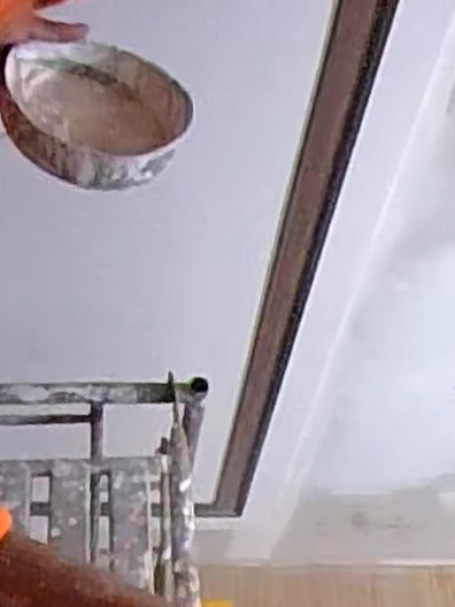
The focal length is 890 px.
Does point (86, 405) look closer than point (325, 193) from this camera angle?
Yes

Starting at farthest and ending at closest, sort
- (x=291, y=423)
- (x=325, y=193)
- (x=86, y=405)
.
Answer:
(x=291, y=423)
(x=325, y=193)
(x=86, y=405)

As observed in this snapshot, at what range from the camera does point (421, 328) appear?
218.1cm

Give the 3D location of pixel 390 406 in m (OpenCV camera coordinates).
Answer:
(0.431, 0.274, 2.353)

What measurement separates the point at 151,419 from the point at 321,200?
76.5cm

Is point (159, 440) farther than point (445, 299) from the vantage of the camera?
No

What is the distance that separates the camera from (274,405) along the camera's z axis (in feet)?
8.048

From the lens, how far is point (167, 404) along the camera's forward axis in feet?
5.263

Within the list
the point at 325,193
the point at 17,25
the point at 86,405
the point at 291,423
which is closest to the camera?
the point at 17,25

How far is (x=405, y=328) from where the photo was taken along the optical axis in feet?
7.206

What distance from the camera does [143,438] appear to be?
163.9cm

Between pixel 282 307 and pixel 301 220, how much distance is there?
0.250 meters

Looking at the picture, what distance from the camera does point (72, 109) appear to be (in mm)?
834

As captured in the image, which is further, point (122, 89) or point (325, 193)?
point (325, 193)

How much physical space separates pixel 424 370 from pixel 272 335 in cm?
39.4

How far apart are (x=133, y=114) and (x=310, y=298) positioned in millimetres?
1481

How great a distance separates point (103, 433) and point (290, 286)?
79.2 centimetres

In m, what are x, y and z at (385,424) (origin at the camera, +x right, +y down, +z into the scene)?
(0.425, 0.328, 2.388)

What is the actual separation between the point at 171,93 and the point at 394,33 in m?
0.941

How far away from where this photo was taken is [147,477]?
1.492 metres

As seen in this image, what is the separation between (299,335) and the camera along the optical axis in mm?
2339

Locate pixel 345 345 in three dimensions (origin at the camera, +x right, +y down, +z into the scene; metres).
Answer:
(0.302, 0.109, 2.284)

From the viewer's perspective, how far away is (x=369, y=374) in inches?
90.99
